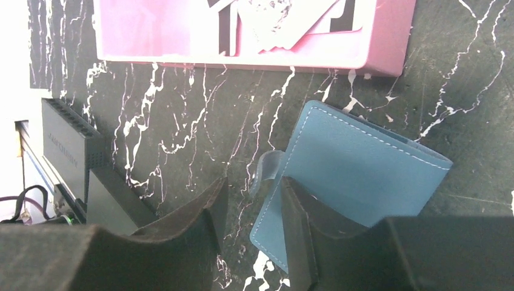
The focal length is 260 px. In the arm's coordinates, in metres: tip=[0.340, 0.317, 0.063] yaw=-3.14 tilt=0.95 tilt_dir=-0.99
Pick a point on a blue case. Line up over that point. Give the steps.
Blue case: pixel (368, 171)
Going straight down, the gripper lands at: (270, 176)
Offset right in the image ≈ 0.058 m
Offset up in the image ≈ 0.012 m
Image right, in the arm's axes = (cos(yaw), sin(yaw)) = (cos(-3.14), sin(-3.14)) = (-1.000, -0.002)
Image up, in the arm's axes = (-sin(yaw), cos(yaw)) = (0.002, -1.000)
Move = offset right × image right + offset up × image up = 0.058 × (-1.000, -0.002) + 0.012 × (0.002, -1.000) = (-0.058, -0.012) m
New position = tip + move = (0.340, 0.317) + (-0.058, -0.012) = (0.282, 0.305) m
Length of the move = √((-0.058)² + (-0.012)²) = 0.059 m
Lined up before the move (within 0.02 m)? 0.059 ≥ 0.02, so no
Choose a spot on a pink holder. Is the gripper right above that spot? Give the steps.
Pink holder: pixel (163, 31)
Going straight down, the gripper lands at: (270, 176)
Offset right in the image ≈ -0.111 m
Offset up in the image ≈ 0.107 m
Image right, in the arm's axes = (cos(yaw), sin(yaw)) = (cos(-3.14), sin(-3.14)) = (-1.000, -0.002)
Image up, in the arm's axes = (-sin(yaw), cos(yaw)) = (0.002, -1.000)
Move = offset right × image right + offset up × image up = -0.111 × (-1.000, -0.002) + 0.107 × (0.002, -1.000) = (0.111, -0.107) m
New position = tip + move = (0.340, 0.317) + (0.111, -0.107) = (0.451, 0.210) m
Length of the move = √(0.111² + (-0.107)²) = 0.154 m
Lined up (within 0.02 m)? 0.154 ≥ 0.02, so no
